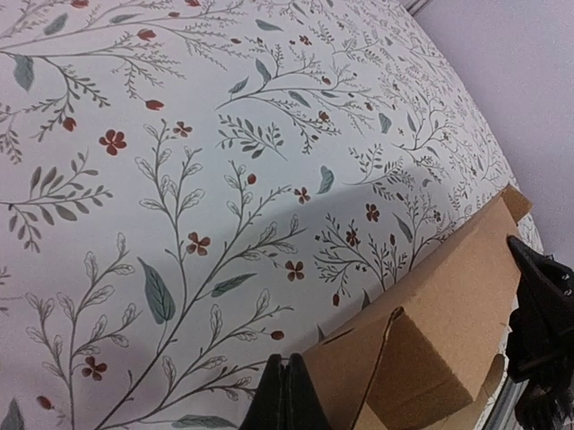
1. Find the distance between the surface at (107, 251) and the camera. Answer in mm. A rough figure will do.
137
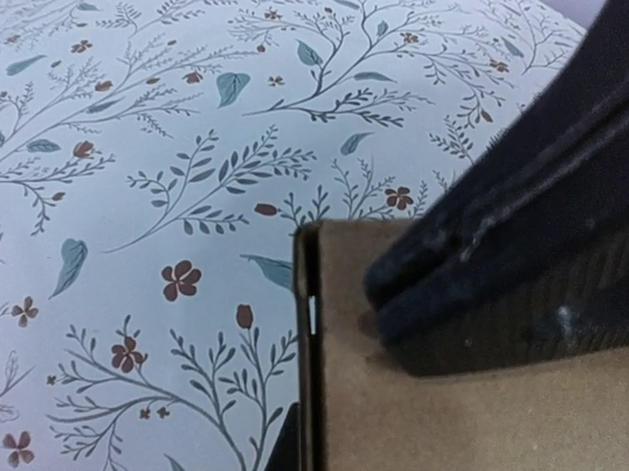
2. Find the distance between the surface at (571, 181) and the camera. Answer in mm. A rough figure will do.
31
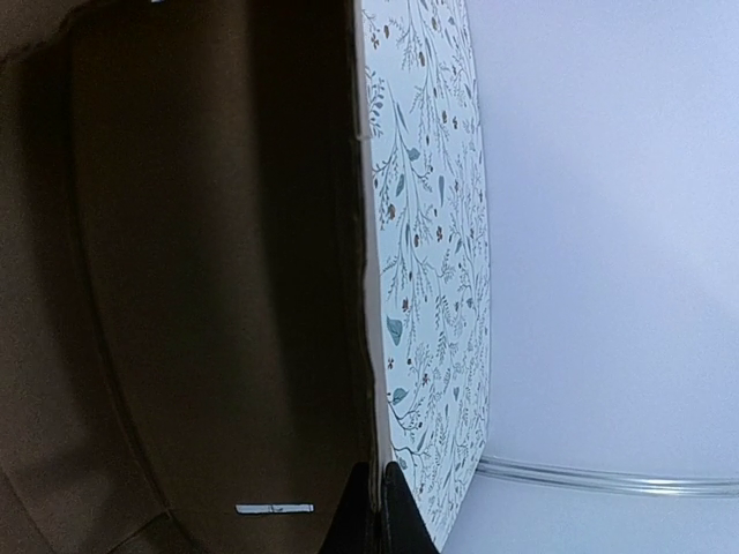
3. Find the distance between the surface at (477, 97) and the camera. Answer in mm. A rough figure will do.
521
